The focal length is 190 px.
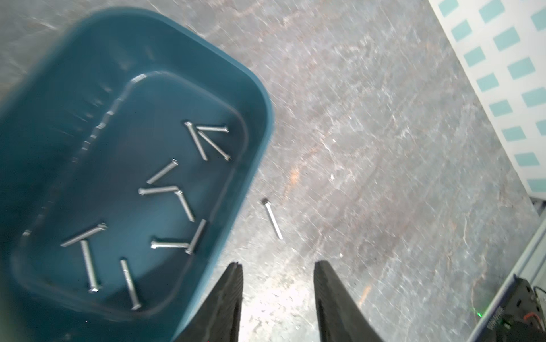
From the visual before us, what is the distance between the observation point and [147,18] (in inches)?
6.16

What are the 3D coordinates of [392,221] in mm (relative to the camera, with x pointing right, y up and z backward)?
(170, -76, -276)

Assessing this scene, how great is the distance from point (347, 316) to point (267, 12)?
32.1 centimetres

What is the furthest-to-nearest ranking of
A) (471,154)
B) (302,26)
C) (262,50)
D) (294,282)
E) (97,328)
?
(471,154) → (302,26) → (262,50) → (294,282) → (97,328)

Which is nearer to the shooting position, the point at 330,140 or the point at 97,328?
the point at 97,328

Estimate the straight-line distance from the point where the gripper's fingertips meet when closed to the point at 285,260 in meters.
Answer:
0.139

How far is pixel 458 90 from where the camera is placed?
0.367m

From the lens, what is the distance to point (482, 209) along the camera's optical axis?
337mm

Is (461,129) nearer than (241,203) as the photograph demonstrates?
No

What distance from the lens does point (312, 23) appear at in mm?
286

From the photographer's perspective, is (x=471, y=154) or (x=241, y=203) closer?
(x=241, y=203)

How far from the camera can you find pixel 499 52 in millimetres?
385

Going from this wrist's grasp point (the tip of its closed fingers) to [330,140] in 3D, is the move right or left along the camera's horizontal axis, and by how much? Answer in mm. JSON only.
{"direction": "right", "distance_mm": 78}

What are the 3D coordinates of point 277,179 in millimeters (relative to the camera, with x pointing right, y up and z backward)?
(3, -15, -234)

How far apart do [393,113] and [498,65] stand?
1.012ft

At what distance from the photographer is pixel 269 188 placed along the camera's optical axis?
230mm

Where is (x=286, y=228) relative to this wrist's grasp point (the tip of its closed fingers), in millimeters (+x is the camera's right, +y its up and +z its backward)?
(13, -20, -133)

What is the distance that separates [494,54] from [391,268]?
471 mm

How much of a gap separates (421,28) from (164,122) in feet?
1.545

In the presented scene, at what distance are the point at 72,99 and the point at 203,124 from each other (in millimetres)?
104

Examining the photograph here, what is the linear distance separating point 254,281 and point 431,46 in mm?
486

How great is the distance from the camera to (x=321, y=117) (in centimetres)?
26.7

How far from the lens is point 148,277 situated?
0.591 feet

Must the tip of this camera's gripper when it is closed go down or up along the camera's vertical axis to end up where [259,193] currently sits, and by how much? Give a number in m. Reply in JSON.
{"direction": "up", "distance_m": 0.021}

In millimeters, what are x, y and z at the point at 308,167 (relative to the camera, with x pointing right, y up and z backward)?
(44, -2, -249)

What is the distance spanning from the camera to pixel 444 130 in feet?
1.111

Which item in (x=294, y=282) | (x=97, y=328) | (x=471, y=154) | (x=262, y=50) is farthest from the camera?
(x=471, y=154)
